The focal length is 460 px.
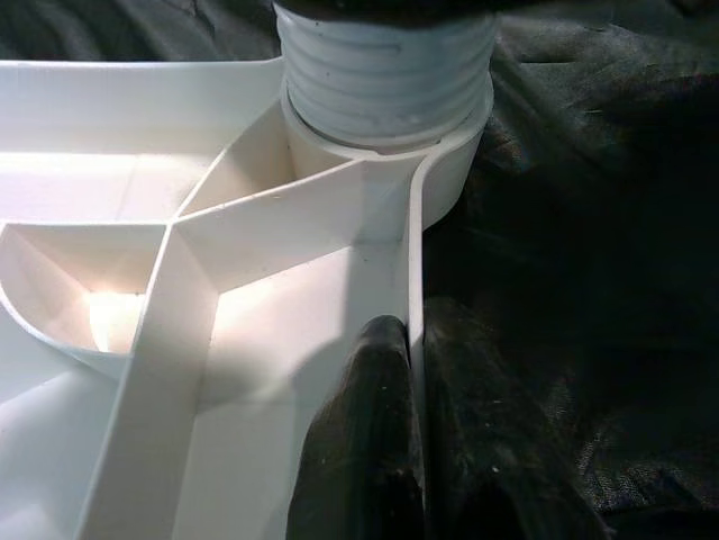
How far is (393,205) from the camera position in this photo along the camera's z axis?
11.9cm

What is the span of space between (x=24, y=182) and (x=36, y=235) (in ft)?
0.220

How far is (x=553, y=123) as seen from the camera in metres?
0.165

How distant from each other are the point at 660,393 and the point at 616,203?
0.063 meters

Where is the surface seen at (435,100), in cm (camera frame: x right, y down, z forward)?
(1.6, -3.7, 10.1)

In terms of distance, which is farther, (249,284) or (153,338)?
(249,284)

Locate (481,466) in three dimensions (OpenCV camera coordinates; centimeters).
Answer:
(1.4, 2.4, 5.5)

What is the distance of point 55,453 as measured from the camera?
119 millimetres

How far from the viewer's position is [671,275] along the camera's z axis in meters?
0.132

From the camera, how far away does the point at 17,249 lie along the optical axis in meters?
0.123

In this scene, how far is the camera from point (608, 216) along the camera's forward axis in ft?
0.470

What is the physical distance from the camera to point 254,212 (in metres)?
0.122

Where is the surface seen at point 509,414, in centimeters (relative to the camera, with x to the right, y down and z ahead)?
(2.0, 2.0, 6.1)

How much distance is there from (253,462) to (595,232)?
118 millimetres

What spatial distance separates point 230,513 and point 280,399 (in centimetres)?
2.9

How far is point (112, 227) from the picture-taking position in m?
0.122

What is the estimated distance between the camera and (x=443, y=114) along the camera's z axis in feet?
0.348

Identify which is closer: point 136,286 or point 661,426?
point 661,426

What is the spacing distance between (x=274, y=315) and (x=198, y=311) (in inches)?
0.85

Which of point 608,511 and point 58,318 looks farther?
point 58,318

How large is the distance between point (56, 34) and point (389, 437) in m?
0.218
